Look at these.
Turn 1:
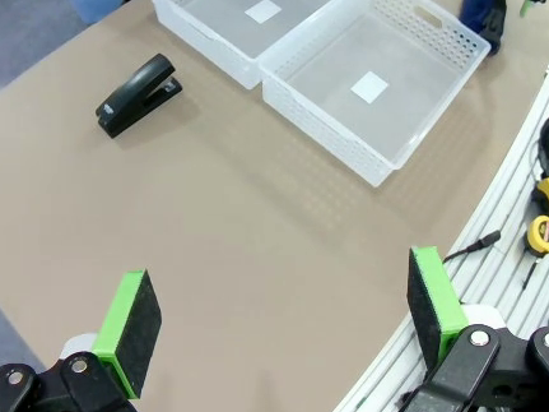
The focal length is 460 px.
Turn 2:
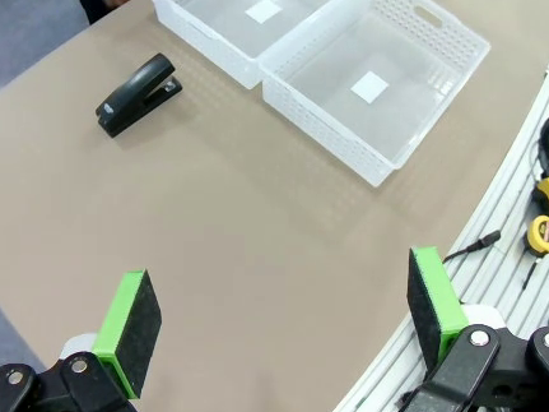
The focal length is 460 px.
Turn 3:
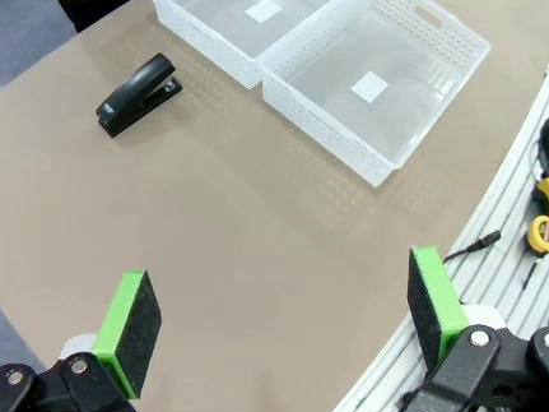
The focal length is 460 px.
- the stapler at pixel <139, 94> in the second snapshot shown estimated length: 4.6 inches
